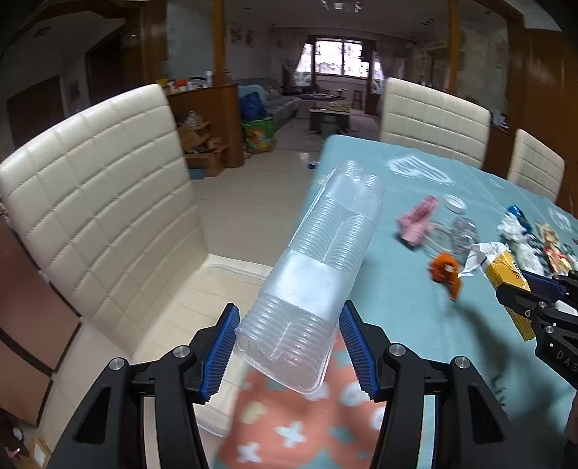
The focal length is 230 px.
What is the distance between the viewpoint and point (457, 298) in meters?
0.186

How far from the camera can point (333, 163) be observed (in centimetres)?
42.9

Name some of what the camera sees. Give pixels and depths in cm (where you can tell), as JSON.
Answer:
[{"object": "cream chair", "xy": [100, 187], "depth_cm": 29.7}, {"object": "orange scrap", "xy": [445, 272], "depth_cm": 19.4}, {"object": "pink wrapper", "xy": [418, 221], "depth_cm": 23.5}, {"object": "white lid", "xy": [455, 202], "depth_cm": 31.5}, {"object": "clear plastic bin", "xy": [310, 283]}, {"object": "long clear ribbed plastic container", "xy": [327, 248]}]

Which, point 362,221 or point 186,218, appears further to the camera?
point 186,218

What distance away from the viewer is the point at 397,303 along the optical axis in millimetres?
189

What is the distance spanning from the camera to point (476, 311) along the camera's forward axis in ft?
0.561

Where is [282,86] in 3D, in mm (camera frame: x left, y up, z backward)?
(150, 3686, -4898)

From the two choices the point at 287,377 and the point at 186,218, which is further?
the point at 186,218

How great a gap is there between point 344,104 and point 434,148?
278.9 cm

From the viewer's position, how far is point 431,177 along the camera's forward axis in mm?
408

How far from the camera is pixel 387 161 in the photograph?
1.487 ft

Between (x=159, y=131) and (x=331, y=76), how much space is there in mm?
5783

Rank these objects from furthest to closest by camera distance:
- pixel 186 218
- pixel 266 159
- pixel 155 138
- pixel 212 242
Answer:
pixel 266 159
pixel 212 242
pixel 186 218
pixel 155 138

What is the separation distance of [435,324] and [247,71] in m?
4.864

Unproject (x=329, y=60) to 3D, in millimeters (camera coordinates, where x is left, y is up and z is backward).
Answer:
(-964, 4254, -4395)

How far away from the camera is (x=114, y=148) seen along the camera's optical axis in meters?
0.309

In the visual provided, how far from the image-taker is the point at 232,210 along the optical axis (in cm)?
165.9

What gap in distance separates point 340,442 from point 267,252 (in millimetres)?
1243
